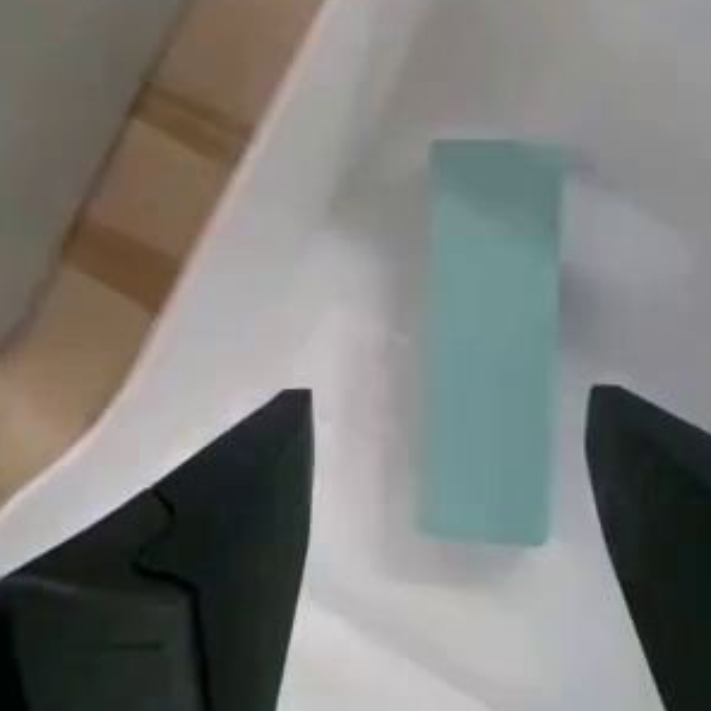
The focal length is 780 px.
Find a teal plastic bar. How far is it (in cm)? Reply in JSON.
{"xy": [496, 339], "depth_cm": 18.1}
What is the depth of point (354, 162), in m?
0.20
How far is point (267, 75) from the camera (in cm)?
20.8
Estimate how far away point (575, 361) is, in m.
0.19
